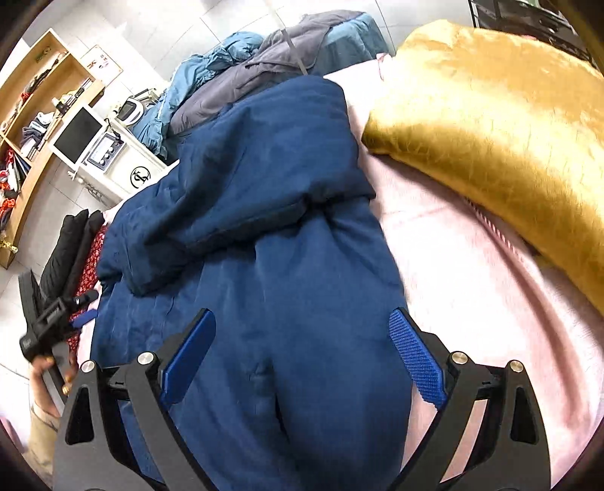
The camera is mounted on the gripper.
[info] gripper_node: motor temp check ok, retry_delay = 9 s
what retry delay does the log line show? the retry delay is 9 s.
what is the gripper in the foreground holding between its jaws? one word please nothing
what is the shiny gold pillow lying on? it's lying on the pale pink sheet.
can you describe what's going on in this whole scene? a gripper with blue textured pads is hovering over a navy garment that's laid out with its top part folded over, on a pale pink sheet. there's a shiny gold pillow to the right and more crumpled fabric in teal and grey behind it. on the left, a hand is holding another dark gripper-like device near some wooden shelves and a tiled floor.
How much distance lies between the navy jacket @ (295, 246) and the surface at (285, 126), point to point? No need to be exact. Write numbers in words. Four inches.
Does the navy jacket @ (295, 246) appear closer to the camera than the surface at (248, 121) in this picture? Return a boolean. True
